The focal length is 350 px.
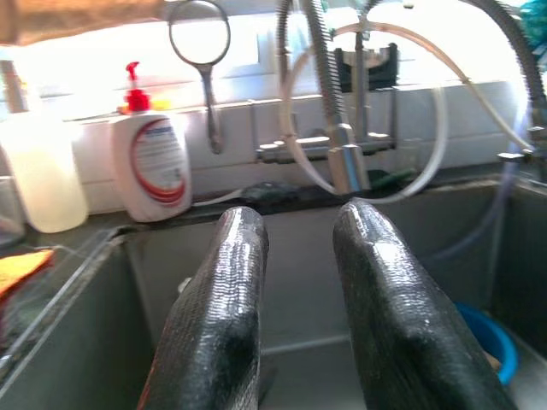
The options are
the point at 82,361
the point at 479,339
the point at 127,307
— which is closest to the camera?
the point at 82,361

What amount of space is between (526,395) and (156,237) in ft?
1.54

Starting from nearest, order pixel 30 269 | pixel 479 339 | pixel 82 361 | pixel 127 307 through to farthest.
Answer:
pixel 82 361 < pixel 30 269 < pixel 127 307 < pixel 479 339

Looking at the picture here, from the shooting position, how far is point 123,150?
383 mm

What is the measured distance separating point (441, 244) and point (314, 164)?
0.22m

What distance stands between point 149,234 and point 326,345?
28.7 cm

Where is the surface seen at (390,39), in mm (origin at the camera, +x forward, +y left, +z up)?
(449, -154, 217)

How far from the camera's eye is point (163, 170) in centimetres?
40.4

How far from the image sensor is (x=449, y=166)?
0.49m

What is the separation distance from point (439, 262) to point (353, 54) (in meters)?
0.31

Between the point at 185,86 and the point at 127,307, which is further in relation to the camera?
the point at 185,86

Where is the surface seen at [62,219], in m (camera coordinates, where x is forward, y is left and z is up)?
(0.411, 0.264, -0.024)

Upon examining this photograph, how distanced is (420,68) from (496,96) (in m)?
0.12

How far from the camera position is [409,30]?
0.38 m

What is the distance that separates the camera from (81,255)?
344 millimetres

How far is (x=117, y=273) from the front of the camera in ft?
1.22

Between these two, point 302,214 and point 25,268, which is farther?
point 302,214

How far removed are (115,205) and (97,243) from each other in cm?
9.9

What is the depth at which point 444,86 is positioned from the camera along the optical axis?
0.47 m

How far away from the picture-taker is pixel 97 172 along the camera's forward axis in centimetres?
44.5

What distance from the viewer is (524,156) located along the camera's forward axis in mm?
297

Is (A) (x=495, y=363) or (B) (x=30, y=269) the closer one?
(B) (x=30, y=269)

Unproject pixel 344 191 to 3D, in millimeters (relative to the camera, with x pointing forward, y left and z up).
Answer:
(226, -46, 6)
